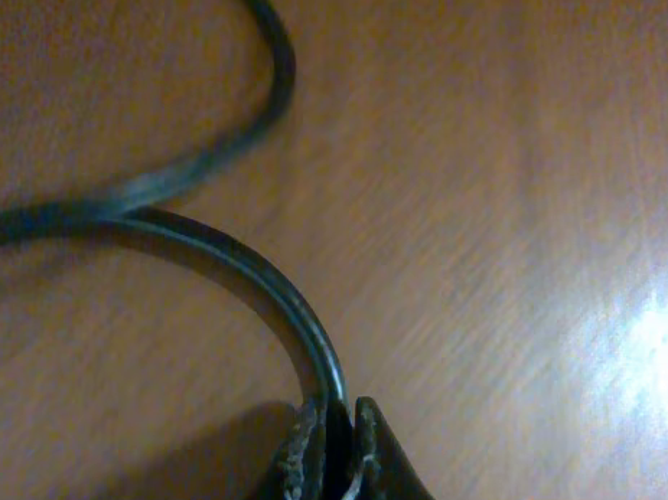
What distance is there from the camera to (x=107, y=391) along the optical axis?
0.334 ft

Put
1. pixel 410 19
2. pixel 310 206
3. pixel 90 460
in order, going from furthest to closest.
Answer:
pixel 410 19, pixel 310 206, pixel 90 460

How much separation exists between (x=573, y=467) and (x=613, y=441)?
1.1cm

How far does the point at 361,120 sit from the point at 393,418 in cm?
7.6

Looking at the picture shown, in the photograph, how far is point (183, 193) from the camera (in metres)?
0.12

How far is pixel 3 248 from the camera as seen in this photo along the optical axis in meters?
0.11

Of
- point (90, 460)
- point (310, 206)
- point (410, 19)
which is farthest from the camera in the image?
point (410, 19)

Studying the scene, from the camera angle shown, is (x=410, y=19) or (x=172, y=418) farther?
(x=410, y=19)

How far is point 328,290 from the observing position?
0.368 ft

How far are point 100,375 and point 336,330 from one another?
53 mm

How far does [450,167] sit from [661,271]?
58mm

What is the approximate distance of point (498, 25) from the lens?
0.14 m

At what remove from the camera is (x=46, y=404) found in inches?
3.96

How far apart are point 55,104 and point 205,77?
41mm

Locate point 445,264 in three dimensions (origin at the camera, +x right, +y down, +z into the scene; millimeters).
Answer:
(27, 4, 114)

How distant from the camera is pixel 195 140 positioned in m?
0.12

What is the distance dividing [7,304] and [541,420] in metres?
0.12

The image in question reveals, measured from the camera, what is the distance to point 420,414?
103mm

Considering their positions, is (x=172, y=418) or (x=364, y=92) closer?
(x=172, y=418)

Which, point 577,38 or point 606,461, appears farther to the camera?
point 577,38

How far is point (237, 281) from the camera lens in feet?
0.35

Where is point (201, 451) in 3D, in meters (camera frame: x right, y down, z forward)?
(-0.028, 0.042, 0.098)

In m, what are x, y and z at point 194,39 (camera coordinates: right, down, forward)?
(-0.040, -0.061, 0.135)
